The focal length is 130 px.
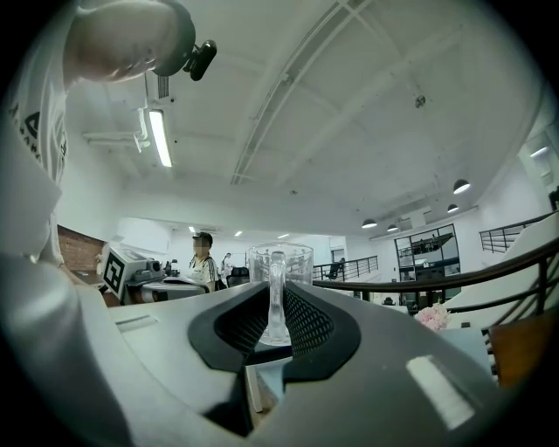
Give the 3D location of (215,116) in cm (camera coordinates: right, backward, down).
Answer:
(-106.3, -171.4, -168.5)

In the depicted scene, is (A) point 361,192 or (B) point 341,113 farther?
(A) point 361,192

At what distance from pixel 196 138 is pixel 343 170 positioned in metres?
3.636

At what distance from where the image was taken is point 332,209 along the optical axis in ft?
15.854

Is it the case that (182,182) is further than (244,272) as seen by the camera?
Yes

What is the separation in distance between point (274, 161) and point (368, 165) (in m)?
2.539

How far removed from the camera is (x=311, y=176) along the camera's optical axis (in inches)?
143.83

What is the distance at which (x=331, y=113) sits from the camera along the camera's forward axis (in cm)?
186.6

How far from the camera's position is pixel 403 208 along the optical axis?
464.5cm

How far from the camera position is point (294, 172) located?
11.316 feet

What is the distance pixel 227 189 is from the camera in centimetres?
341.2

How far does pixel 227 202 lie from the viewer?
11.024 feet

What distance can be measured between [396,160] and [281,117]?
323.2 cm

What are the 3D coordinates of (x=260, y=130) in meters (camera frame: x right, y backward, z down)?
(-0.344, -2.071, -1.571)

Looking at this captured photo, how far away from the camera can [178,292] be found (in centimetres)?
16.0

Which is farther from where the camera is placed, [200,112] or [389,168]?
[389,168]

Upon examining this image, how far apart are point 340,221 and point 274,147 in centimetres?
376.9
